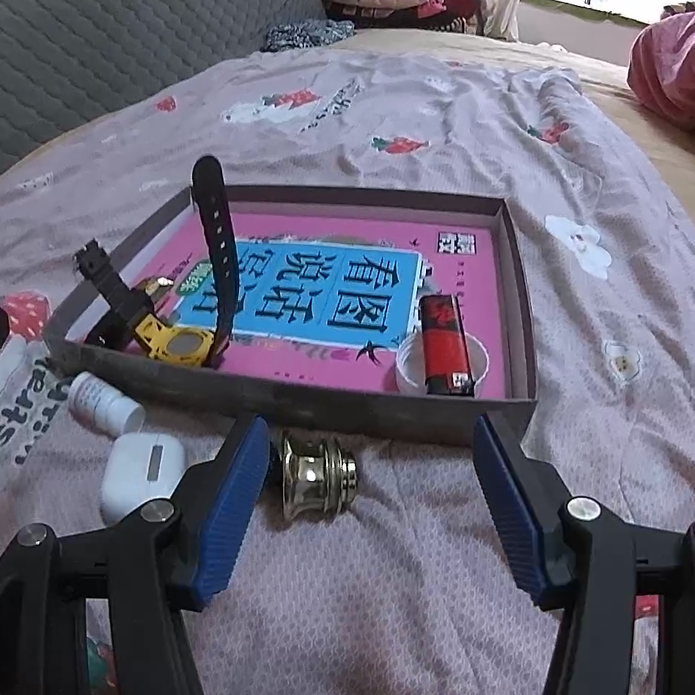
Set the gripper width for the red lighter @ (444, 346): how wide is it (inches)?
0.9 inches or so.
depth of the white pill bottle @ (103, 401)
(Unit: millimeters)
I'd say 223 millimeters.
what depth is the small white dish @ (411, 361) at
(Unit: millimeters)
Somewhere near 245 millimeters.
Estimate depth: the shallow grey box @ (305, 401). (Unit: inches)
Roughly 8.5 inches.
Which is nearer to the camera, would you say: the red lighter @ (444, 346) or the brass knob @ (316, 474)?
That's the brass knob.
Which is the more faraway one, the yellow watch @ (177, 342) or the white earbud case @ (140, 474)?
The yellow watch, I'd say.
